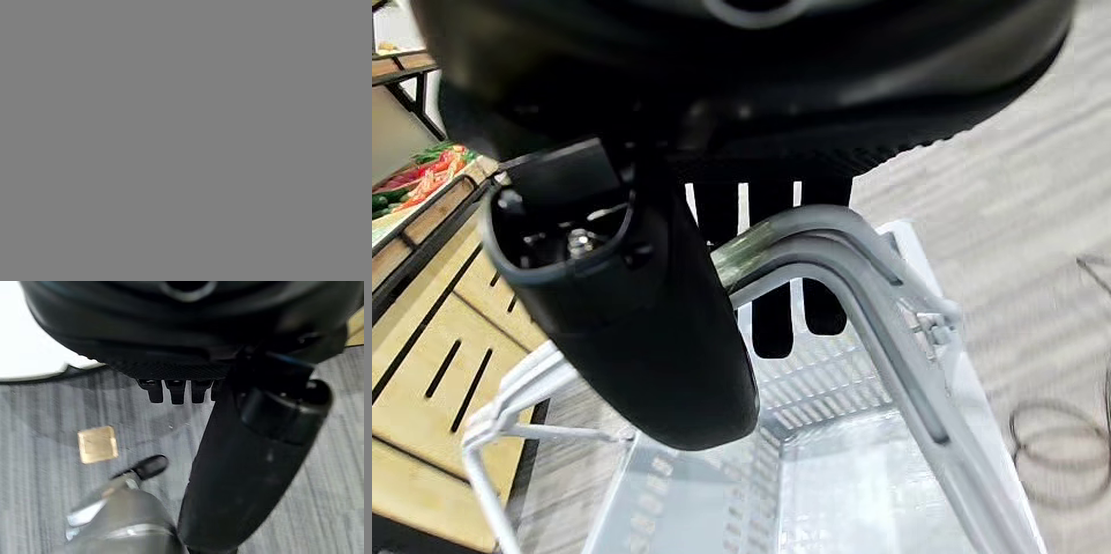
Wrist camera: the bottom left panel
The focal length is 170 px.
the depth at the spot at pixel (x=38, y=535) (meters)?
0.563
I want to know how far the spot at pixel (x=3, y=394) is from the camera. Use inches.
25.1
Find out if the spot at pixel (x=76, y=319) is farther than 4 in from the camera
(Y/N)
N
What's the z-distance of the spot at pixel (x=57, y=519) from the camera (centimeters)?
57.8
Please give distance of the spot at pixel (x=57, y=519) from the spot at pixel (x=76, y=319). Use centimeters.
76.2
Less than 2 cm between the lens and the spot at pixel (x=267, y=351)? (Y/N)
N
